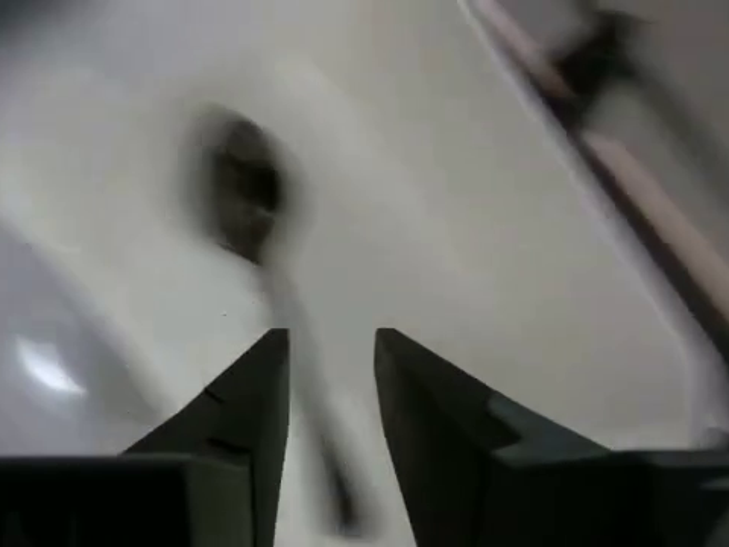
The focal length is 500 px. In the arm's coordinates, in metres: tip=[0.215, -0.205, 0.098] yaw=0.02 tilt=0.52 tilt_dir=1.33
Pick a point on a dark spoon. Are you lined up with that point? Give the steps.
Dark spoon: pixel (254, 213)
Going straight down, the gripper lands at: (288, 353)
Offset right in the picture: about -0.016 m
Offset up in the picture: about 0.058 m
Picture right, in the arm's axes = (cos(yaw), sin(yaw)) = (cos(0.02), sin(0.02)) = (1.000, 0.020)
Picture up, in the arm's axes = (-sin(yaw), cos(yaw)) = (-0.020, 1.000)
Move = offset right * picture right + offset up * picture up = -0.016 * (1.000, 0.020) + 0.058 * (-0.020, 1.000) = (-0.017, 0.058) m
Goal = tip + move = (0.215, -0.205) + (-0.017, 0.058) = (0.198, -0.147) m
Length of the move = sqrt((-0.017)^2 + 0.058^2) = 0.060 m
Lined up (within 0.02 m)? 0.060 >= 0.02, so no
